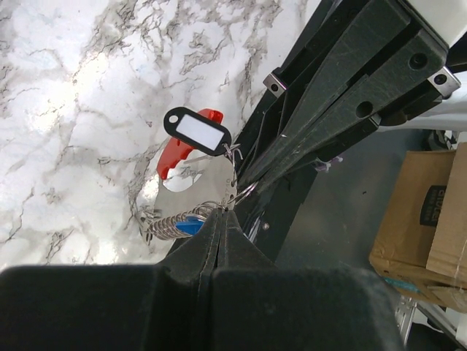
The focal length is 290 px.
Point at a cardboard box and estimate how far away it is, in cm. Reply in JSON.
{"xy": [401, 256], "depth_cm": 51.3}
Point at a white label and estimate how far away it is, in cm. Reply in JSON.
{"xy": [200, 131], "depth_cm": 18.6}
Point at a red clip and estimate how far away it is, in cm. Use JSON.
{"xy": [177, 150], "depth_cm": 24.5}
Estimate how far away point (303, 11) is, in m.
0.498
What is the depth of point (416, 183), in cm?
58.2
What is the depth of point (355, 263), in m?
0.556
